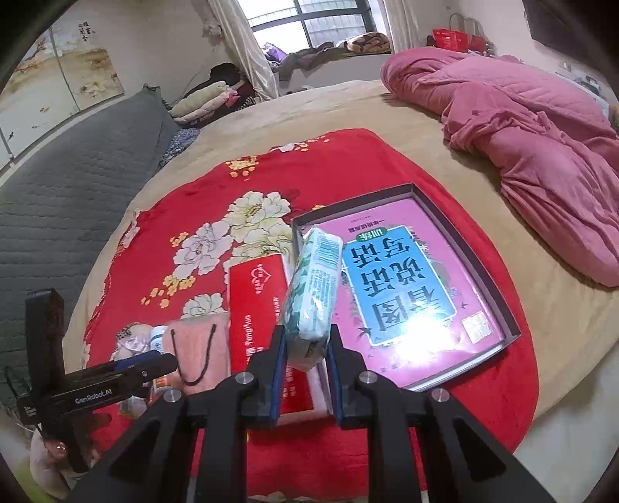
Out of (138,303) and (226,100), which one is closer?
(138,303)

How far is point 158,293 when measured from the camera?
41.8 cm

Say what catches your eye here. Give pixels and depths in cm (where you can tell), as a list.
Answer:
- pink book (406, 294): 28.0 cm
- pink quilt (534, 143)
- green tissue pack (313, 294): 11.6 cm

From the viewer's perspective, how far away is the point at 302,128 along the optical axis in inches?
30.42

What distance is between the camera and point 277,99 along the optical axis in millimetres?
1319

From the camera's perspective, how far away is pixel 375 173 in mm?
460

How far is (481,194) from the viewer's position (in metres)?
0.357

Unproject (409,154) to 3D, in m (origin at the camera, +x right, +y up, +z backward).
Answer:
(0.255, 0.288, -0.501)

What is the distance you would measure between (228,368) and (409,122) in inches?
32.85

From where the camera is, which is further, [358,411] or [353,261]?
[353,261]

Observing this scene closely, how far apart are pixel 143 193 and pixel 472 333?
1255 millimetres

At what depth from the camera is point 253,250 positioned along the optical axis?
409 mm

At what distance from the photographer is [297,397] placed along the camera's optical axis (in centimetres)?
17.2

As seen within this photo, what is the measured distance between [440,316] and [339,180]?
345 millimetres

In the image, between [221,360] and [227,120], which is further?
[227,120]

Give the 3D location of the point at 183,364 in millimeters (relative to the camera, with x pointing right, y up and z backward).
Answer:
(-132, -100, -214)

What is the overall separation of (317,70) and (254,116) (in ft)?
5.569

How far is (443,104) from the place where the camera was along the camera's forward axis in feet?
1.736
